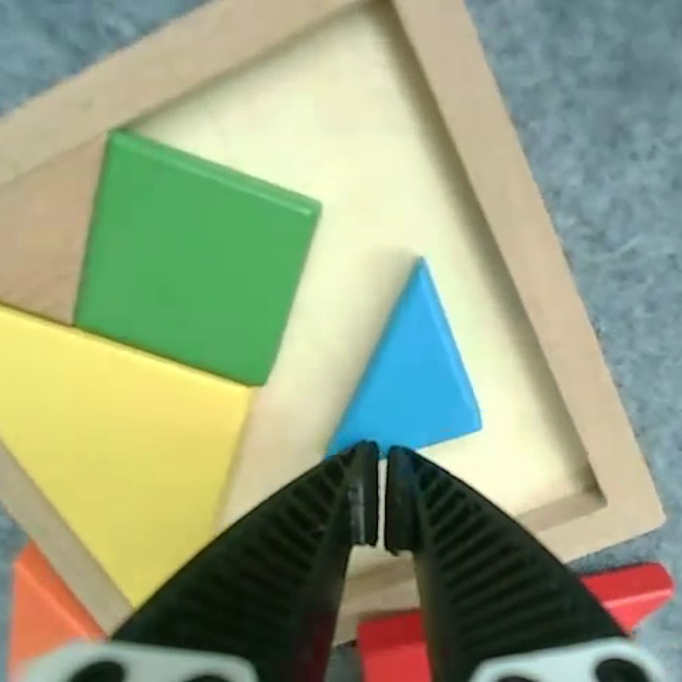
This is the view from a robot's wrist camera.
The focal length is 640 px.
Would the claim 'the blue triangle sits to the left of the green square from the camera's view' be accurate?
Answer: no
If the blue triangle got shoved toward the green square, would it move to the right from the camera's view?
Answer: no
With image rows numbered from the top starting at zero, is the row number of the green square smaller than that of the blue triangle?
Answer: yes
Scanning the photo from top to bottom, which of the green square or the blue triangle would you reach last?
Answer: the blue triangle
